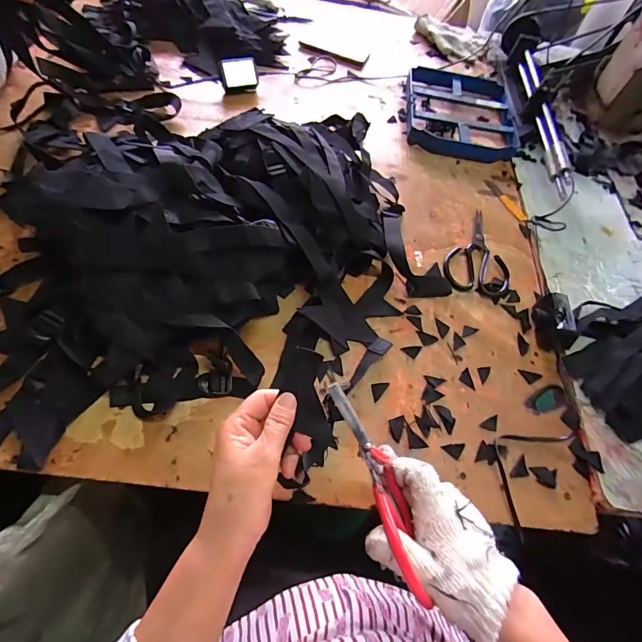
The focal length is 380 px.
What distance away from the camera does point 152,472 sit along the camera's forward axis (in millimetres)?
420

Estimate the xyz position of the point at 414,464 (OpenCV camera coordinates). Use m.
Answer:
(0.085, 0.130, 0.342)

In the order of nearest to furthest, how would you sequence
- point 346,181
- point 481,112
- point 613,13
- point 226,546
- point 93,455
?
1. point 226,546
2. point 93,455
3. point 346,181
4. point 481,112
5. point 613,13

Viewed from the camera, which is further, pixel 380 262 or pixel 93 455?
pixel 380 262

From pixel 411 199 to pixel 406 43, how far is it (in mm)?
540

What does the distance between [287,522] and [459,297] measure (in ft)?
1.319

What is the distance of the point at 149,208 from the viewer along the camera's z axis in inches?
17.97

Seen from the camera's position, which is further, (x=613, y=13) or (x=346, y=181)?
(x=613, y=13)

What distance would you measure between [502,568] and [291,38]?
1.049 m

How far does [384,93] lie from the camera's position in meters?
0.812

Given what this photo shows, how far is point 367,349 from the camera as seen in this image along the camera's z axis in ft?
1.707

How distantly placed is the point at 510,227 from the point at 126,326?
635 millimetres

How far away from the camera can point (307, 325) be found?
0.517 m

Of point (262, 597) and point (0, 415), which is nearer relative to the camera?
point (262, 597)

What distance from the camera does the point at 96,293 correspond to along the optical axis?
0.430m

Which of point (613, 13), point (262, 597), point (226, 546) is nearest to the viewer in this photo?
point (226, 546)

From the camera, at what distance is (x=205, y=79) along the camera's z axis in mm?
757

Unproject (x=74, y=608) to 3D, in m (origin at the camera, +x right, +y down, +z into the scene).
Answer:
(-0.374, 0.438, 0.574)

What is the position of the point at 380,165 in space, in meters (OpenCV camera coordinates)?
(0.113, -0.296, 0.716)

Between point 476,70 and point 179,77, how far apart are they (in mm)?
680

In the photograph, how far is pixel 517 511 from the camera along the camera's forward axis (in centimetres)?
44.8

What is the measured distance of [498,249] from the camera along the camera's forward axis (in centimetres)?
64.0

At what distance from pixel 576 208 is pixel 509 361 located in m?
0.380
